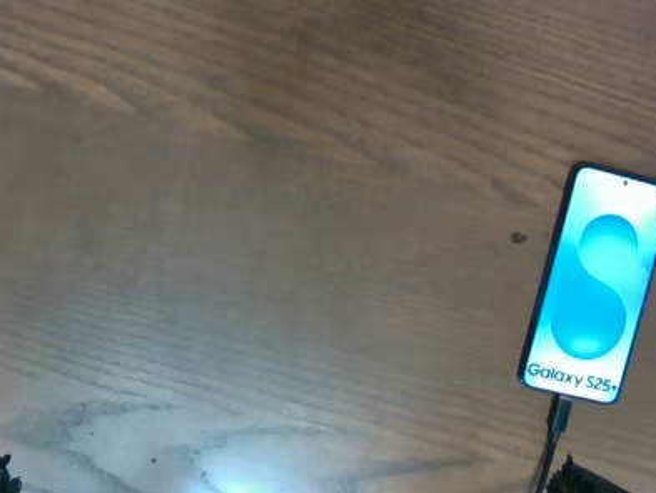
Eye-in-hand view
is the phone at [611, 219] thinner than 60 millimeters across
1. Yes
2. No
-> 2
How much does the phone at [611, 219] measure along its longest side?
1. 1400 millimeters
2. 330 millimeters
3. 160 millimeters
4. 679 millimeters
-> 3
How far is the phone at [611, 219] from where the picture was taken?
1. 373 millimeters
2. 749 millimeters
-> 1
